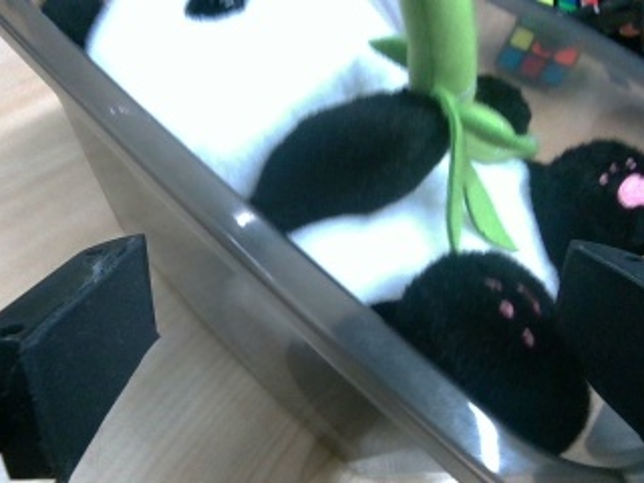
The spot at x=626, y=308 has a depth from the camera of 7.3 centimetres.
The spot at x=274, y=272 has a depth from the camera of 8.5 centimetres.
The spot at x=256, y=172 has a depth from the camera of 12.1 centimetres.
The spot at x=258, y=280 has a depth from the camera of 8.5 centimetres.
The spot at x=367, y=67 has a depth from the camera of 13.9 centimetres.
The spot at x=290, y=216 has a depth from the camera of 11.6 centimetres.
